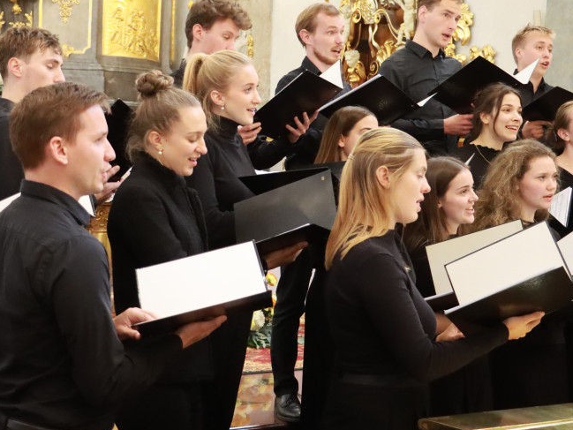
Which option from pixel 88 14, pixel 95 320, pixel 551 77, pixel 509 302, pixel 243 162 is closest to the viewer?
pixel 95 320

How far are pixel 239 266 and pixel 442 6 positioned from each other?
104 inches

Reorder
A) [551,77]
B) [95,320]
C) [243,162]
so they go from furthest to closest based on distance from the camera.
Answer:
1. [551,77]
2. [243,162]
3. [95,320]

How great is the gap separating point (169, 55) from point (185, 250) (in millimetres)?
9386

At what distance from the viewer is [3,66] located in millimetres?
3214

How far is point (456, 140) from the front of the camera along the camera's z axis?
453cm

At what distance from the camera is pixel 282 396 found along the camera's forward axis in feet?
12.4

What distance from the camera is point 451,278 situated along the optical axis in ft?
8.62

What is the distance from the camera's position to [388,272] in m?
2.52

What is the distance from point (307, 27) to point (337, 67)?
0.61m

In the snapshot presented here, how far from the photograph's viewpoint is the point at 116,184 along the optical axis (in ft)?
11.8

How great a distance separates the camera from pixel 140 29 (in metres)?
11.3

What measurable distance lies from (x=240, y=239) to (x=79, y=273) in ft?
3.41

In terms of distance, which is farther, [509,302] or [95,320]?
[509,302]

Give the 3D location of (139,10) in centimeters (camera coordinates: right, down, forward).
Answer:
(-169, -236, 1126)

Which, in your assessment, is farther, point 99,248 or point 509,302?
point 509,302

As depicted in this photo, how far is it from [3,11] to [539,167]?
8702 mm

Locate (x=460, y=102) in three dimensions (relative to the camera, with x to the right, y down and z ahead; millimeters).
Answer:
(734, -474, 4192)

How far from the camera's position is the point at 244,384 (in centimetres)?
436

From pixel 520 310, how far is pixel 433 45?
2181 mm

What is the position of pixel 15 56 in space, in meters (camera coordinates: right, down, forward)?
(-0.88, -0.52, 3.16)

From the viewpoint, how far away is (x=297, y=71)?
14.2 feet

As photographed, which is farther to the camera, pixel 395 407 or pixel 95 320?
pixel 395 407
